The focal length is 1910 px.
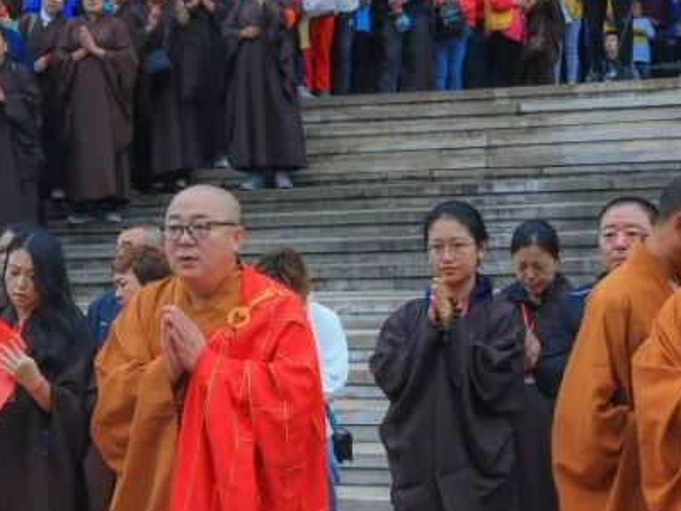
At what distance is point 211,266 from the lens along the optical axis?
5.40m

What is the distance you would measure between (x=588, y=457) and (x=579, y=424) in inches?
3.6

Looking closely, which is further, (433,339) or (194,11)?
(194,11)

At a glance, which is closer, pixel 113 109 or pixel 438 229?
pixel 438 229

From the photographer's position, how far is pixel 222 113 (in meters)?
12.9

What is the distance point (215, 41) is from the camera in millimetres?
12716

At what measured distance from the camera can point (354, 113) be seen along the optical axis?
13721 mm

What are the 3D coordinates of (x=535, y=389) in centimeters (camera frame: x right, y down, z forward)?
(69, 48, 680)

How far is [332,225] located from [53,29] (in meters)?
2.20

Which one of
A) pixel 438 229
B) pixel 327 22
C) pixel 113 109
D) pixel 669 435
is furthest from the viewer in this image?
pixel 327 22

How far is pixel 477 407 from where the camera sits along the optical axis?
642cm

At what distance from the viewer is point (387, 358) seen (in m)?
6.52

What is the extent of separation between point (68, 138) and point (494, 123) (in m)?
2.98

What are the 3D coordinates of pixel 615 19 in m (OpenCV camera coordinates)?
(1.94, -1.67, 13.63)

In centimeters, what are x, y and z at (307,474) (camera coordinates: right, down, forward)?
(-9, 62, 537)

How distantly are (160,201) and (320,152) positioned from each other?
4.19ft

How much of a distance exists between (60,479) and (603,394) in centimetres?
236

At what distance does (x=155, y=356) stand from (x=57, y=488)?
53.8 inches

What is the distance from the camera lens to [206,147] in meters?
13.0

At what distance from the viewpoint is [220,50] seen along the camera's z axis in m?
12.7

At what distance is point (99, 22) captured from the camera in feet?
40.0

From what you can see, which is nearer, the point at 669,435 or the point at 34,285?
the point at 669,435

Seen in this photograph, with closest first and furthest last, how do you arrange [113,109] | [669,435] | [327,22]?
[669,435] → [113,109] → [327,22]
